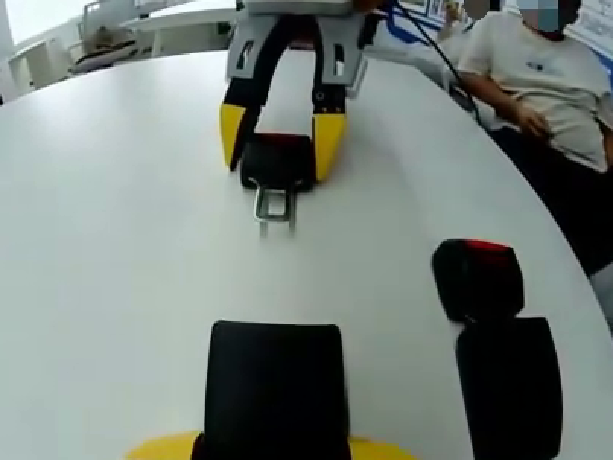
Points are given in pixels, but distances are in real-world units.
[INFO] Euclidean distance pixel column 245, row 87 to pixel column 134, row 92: 25 cm
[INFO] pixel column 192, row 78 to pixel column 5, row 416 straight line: 44 cm
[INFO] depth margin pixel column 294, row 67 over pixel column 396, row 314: 29 cm
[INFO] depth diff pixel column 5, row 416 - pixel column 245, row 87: -14 cm
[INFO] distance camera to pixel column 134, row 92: 37 cm
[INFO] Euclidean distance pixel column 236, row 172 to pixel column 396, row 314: 15 cm
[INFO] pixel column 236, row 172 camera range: 23 cm
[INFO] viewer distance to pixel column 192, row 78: 40 cm
